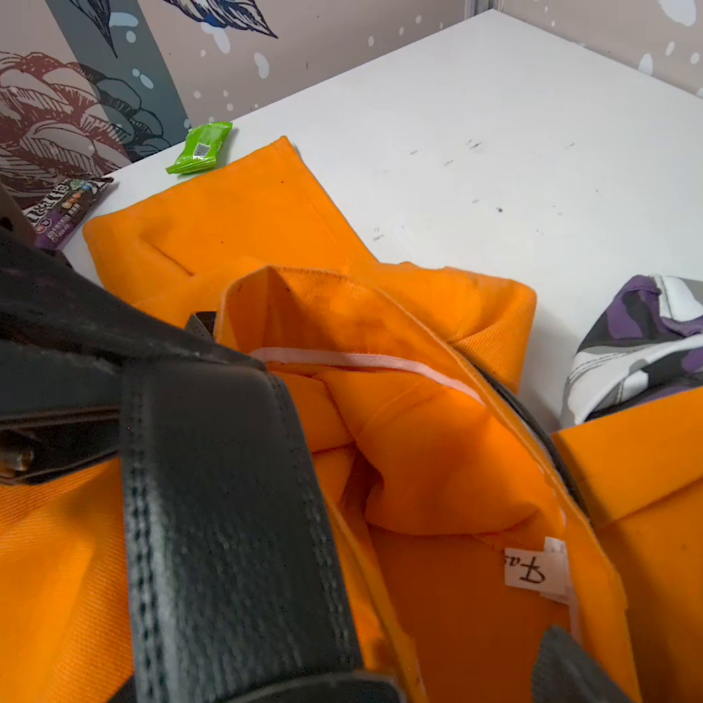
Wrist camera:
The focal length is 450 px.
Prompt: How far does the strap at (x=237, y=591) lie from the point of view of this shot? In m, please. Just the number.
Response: 0.070

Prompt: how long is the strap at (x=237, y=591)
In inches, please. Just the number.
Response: 2.5

